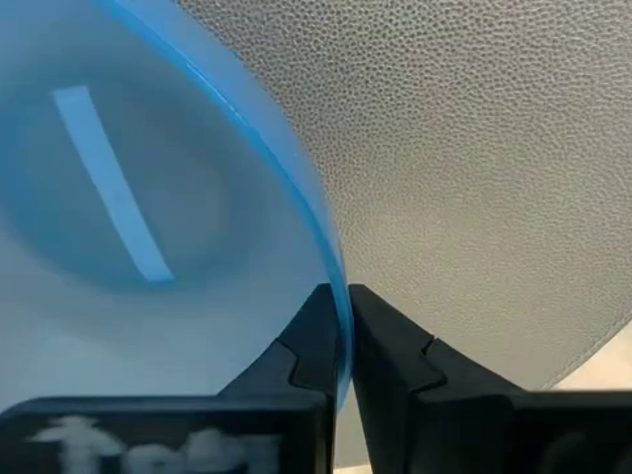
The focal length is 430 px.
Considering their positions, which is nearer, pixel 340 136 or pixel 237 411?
pixel 237 411

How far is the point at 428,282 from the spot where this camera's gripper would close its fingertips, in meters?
0.066

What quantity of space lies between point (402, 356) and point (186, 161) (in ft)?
0.339

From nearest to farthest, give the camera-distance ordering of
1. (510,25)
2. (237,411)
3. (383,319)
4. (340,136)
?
1. (237,411)
2. (383,319)
3. (510,25)
4. (340,136)

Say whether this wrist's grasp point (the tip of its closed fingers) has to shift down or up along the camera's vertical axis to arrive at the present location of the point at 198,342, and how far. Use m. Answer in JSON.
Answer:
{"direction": "down", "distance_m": 0.025}

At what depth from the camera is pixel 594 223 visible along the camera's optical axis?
0.144 meters

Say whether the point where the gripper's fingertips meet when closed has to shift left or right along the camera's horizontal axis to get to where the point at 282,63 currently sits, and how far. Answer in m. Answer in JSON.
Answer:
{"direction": "left", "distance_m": 0.019}

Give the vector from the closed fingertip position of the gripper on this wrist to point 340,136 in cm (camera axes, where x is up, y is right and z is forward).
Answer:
(5.0, -0.1, 2.9)

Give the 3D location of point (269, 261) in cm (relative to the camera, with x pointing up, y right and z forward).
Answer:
(-0.8, -1.6, 15.0)

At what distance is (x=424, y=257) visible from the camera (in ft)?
0.523

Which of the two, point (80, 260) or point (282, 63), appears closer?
point (282, 63)

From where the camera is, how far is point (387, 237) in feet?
0.514

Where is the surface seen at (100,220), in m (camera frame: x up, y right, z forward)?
(0.006, -0.081, 0.159)

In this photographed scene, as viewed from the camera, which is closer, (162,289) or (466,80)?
(466,80)

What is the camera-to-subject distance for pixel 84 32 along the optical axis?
0.375ft

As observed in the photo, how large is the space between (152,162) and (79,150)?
25 millimetres

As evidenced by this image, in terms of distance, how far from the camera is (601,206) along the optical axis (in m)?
0.140

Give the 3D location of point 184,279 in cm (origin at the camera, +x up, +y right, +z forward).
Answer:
(-1.7, -5.3, 17.2)

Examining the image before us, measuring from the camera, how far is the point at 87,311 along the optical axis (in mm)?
174

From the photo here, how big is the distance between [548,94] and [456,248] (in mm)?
58

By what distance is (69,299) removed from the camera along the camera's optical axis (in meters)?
0.172

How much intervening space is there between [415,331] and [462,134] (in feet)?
0.257

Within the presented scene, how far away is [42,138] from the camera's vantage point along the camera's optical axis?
14.1 centimetres

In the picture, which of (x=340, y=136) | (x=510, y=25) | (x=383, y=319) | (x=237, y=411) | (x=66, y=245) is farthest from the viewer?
(x=66, y=245)

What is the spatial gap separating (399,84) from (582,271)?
3.75 inches

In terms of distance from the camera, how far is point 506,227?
148 millimetres

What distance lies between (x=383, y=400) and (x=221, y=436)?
0.153ft
